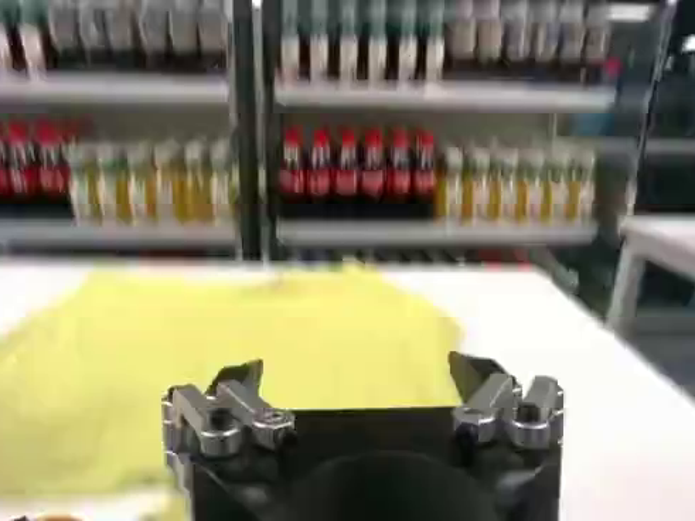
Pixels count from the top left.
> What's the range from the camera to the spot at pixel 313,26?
Maybe 1062 millimeters.
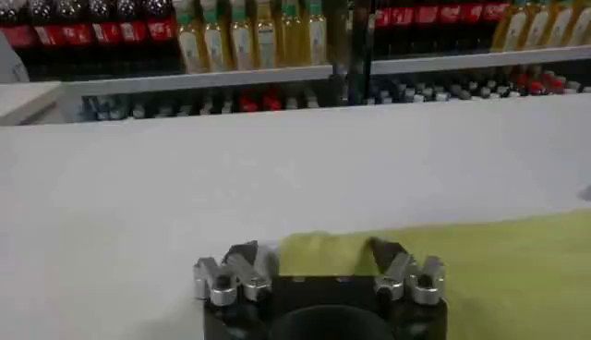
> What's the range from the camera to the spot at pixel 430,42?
Maybe 941 millimeters.
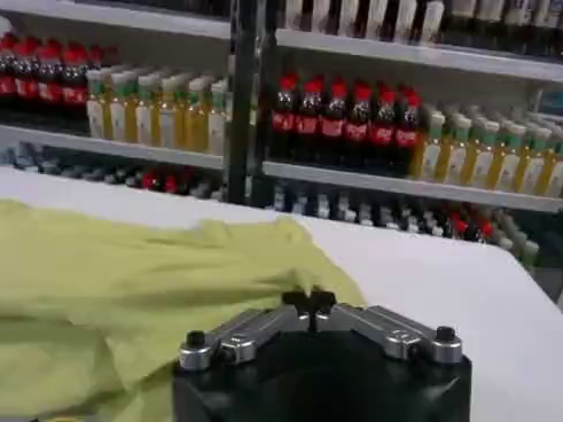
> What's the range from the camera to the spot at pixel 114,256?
Maybe 445 millimeters.
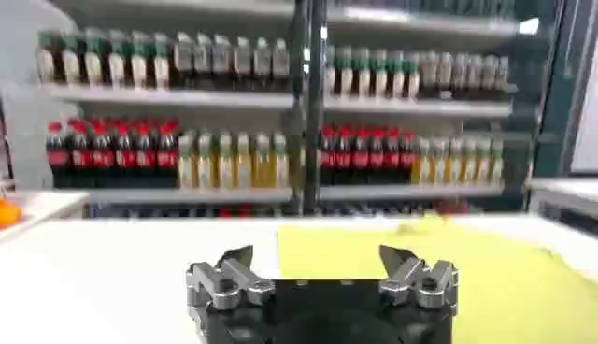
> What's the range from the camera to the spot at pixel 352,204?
Maybe 1474 millimeters.
